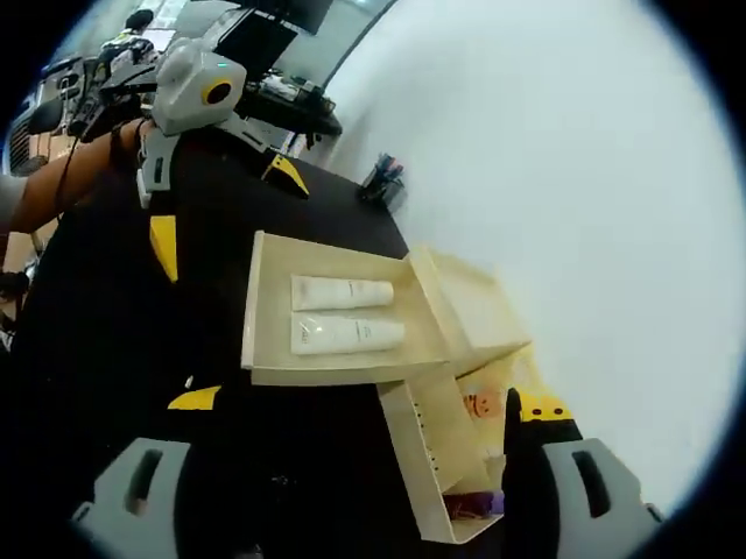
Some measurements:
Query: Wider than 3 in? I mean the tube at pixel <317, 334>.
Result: No.
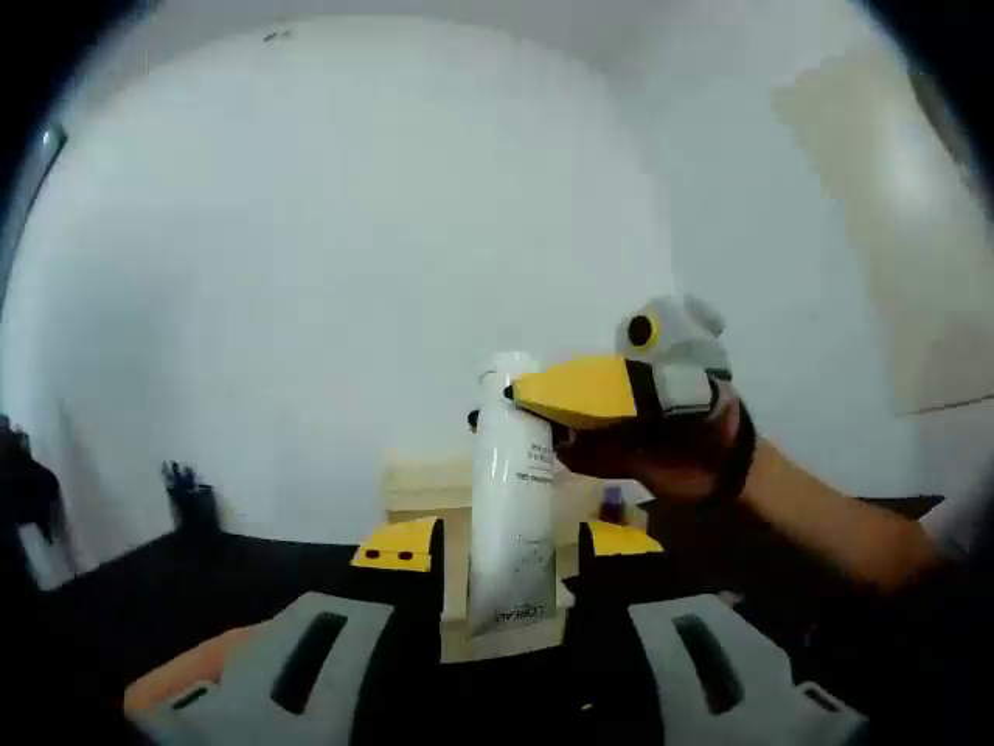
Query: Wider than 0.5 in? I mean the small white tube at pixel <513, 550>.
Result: Yes.
